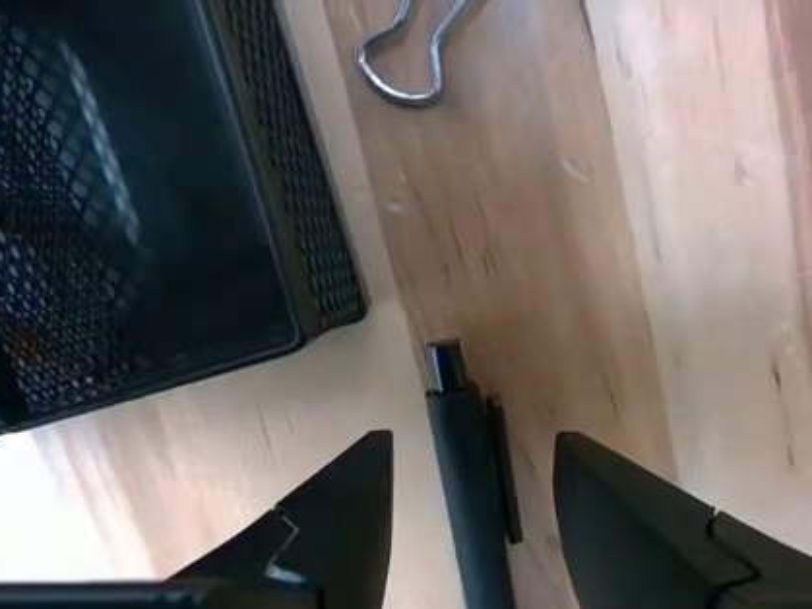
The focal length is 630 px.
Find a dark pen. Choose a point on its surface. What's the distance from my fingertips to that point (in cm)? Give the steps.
Where the fingertips would meet: pixel (487, 464), depth ≈ 11.0 cm
Dark pen: pixel (466, 416), depth ≈ 11.5 cm
Ahead = object depth - fingertip depth = 11.5 - 11.0 = 0.5 cm
Right of the fingertips ≈ -0.3 cm
Down from the fingertips ≈ -0.8 cm
Straight-line distance = √(ahead² + right² + down²) = √(0.5² + (-0.3)² + (-0.8)²) = 1.0 cm
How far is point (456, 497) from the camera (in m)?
0.12
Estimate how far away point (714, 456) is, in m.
0.11
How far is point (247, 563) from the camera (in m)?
0.06
